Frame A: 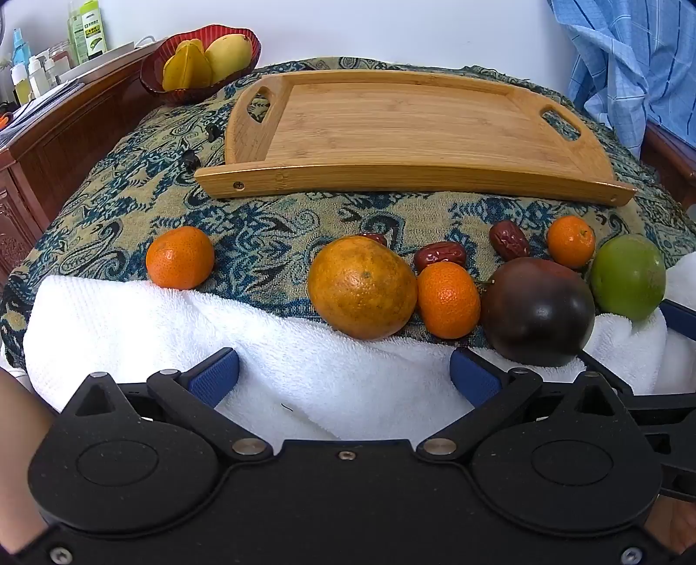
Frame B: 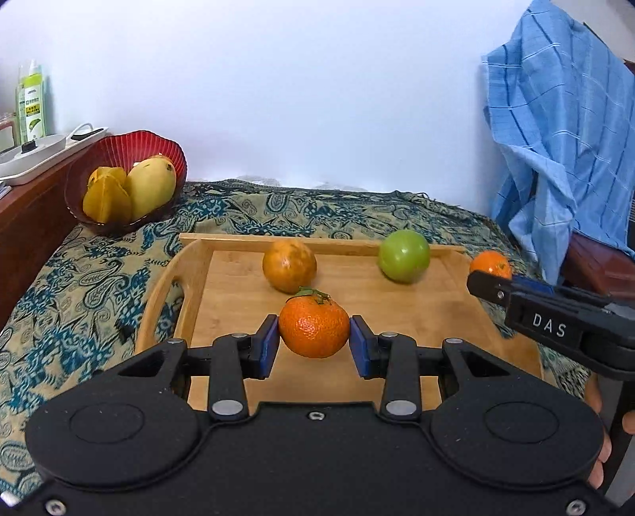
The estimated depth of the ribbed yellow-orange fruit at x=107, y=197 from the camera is 317 mm.
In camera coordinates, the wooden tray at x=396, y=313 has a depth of 293 mm.
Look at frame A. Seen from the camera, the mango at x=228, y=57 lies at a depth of 397 mm.
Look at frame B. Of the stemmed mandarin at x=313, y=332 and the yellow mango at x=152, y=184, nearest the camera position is the stemmed mandarin.
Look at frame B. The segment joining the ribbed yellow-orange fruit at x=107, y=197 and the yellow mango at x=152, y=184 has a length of 70 mm.
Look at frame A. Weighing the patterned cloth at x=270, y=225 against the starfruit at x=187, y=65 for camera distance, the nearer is the patterned cloth.
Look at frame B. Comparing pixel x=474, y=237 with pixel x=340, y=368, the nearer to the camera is pixel x=340, y=368.
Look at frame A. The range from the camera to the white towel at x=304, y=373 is 134 mm.
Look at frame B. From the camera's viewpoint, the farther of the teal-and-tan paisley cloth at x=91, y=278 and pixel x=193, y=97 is pixel x=193, y=97.
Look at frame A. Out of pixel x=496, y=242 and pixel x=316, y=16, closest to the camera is pixel x=496, y=242.
